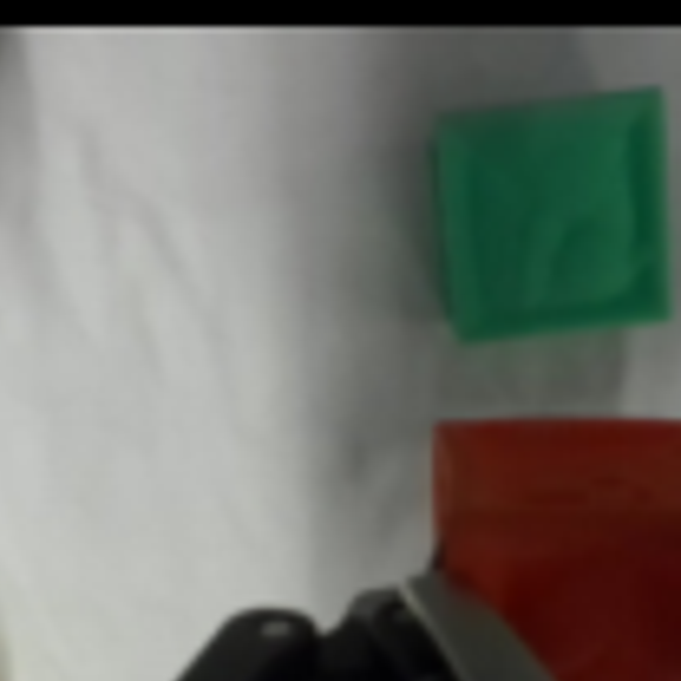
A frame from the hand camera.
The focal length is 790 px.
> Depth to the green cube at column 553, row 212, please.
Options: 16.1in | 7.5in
7.5in
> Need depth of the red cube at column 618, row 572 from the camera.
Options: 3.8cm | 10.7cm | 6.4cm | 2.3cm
10.7cm
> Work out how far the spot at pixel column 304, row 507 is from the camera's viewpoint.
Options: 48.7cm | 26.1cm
26.1cm
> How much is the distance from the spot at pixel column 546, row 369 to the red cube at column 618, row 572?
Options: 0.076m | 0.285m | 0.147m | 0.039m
0.147m
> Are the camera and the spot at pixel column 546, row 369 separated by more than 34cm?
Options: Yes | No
No
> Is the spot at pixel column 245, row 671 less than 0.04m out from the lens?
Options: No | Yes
No
